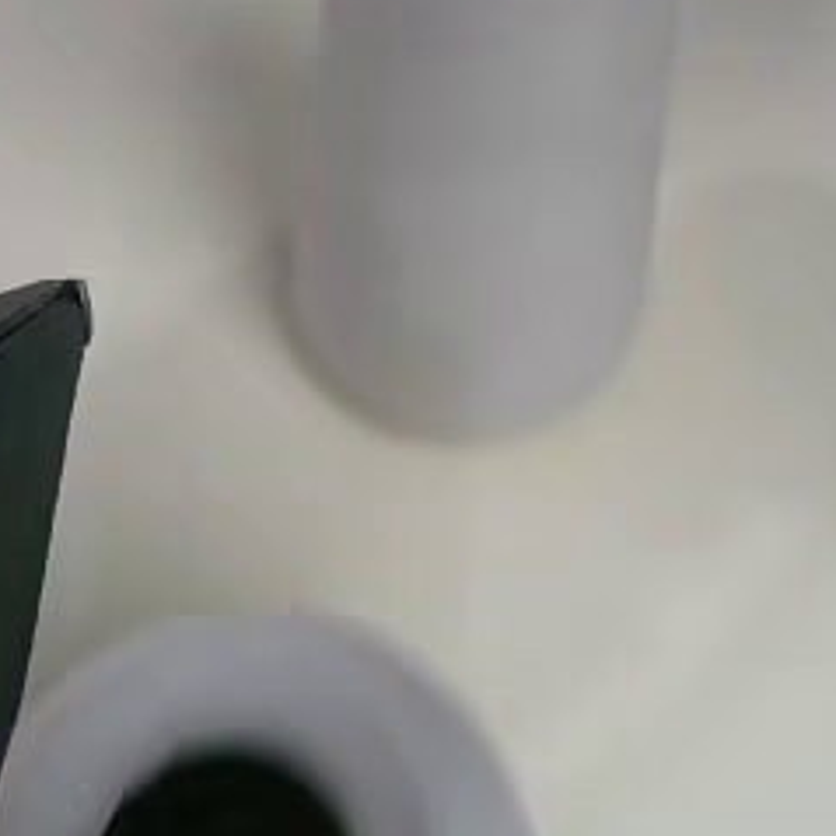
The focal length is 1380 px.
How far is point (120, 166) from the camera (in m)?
0.355
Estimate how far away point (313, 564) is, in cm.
29.7
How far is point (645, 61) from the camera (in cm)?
24.0
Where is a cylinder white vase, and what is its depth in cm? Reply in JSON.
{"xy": [491, 68], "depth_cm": 21.8}
